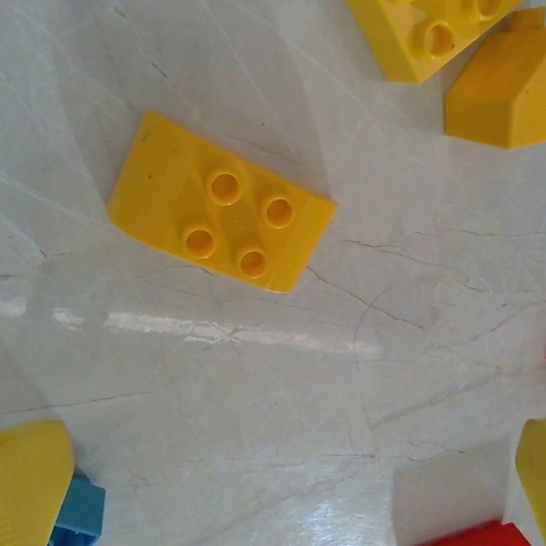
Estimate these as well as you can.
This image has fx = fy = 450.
Suppose the yellow wedge is to be moved into the four-stud yellow brick located at (223, 216)'s column of the photo. Is the needed shift toward the right?
=> No
To move the view from the yellow wedge over to the four-stud yellow brick located at (223, 216), should the frame pan right or left?
=> Left
